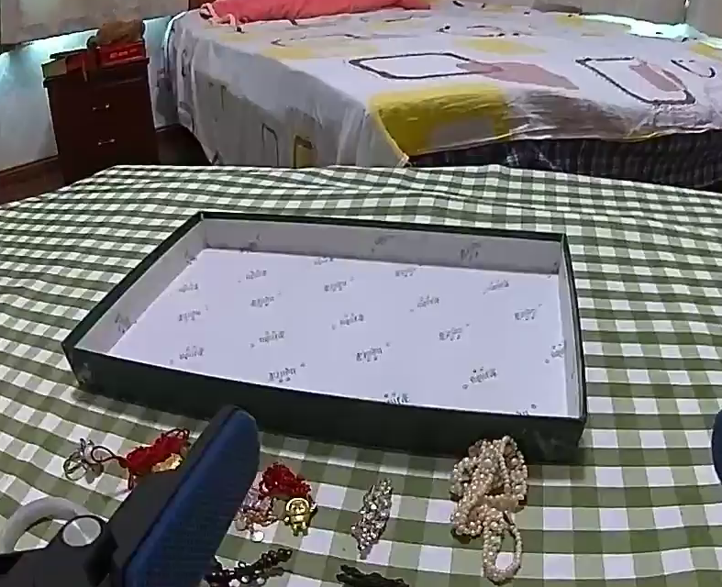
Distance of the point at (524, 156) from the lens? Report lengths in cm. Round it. 82
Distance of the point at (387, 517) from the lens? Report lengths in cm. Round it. 26
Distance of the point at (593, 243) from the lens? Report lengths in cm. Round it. 48
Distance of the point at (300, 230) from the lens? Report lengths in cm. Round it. 49
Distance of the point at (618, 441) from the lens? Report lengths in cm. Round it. 29
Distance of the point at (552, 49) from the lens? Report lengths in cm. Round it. 117
